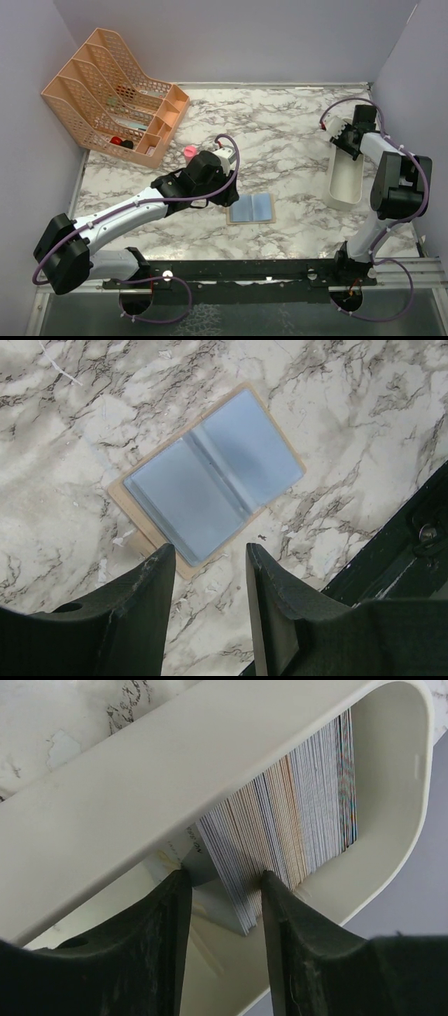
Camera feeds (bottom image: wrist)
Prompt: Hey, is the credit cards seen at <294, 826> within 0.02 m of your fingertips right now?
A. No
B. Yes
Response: A

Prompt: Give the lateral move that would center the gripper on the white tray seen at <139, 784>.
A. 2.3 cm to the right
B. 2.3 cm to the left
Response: B

